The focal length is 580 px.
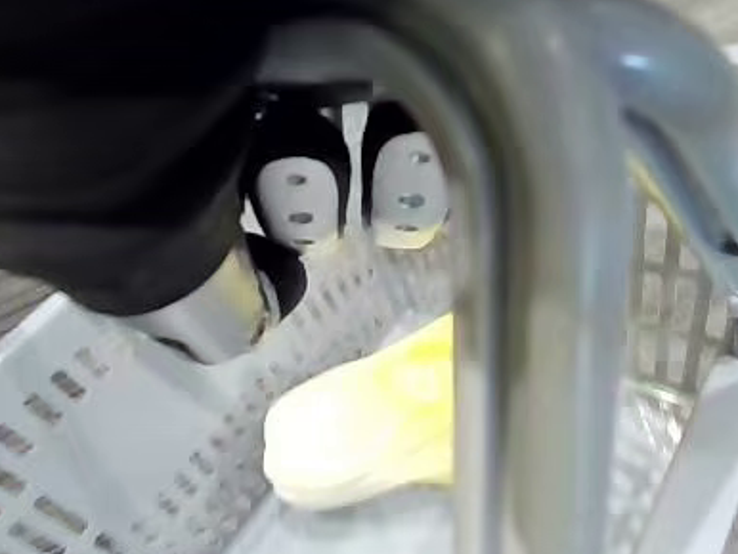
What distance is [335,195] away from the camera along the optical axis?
0.101 metres

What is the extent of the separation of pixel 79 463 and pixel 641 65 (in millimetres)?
284

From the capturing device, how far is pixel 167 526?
31.6 centimetres

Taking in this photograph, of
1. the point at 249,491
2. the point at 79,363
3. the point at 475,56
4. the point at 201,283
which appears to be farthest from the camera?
the point at 249,491

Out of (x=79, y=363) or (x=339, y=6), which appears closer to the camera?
(x=339, y=6)

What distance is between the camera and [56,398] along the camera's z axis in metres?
0.251

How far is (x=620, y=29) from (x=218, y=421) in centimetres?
30.3

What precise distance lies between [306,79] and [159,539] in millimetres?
320

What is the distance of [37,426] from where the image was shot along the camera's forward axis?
0.247m

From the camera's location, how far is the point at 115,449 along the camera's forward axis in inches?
10.95

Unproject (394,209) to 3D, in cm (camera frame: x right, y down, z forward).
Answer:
(0.4, -1.2, 10.5)

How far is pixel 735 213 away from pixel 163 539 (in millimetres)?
312

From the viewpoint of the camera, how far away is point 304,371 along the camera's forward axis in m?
0.360

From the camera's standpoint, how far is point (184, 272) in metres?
0.083

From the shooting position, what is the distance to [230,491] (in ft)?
1.130

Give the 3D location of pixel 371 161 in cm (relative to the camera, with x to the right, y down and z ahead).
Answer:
(0.0, -2.0, 9.8)

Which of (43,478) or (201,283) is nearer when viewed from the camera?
(201,283)

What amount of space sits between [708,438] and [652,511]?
0.027 m

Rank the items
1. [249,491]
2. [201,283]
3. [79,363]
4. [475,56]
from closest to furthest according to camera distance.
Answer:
[475,56], [201,283], [79,363], [249,491]

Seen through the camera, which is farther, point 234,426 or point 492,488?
point 234,426

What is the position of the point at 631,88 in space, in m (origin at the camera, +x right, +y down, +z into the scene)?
(0.031, -0.023, 0.073)

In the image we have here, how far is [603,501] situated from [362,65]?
5.9 centimetres

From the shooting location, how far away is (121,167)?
0.204 feet
